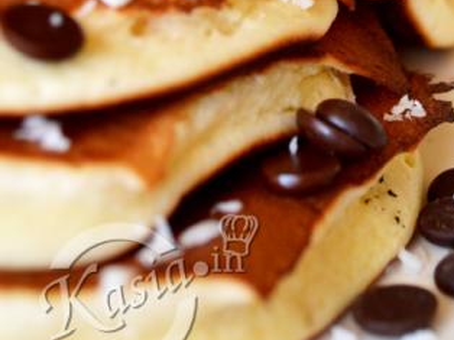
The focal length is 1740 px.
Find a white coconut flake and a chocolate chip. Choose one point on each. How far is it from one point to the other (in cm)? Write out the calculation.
White coconut flake: pixel (42, 133), depth ≈ 20.5 cm
Chocolate chip: pixel (343, 128), depth ≈ 22.1 cm
Difference across the image ≈ 3.6 cm
Depth difference = 22.1 − 20.5 = 1.6 cm
Distance = √(difference across the image² + depth difference²) = √(3.6² + 1.6²) = 3.9 cm
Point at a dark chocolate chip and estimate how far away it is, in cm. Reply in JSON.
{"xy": [395, 310], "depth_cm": 21.1}
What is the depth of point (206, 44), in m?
0.215
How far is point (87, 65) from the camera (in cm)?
20.8
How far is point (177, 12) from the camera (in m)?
0.216
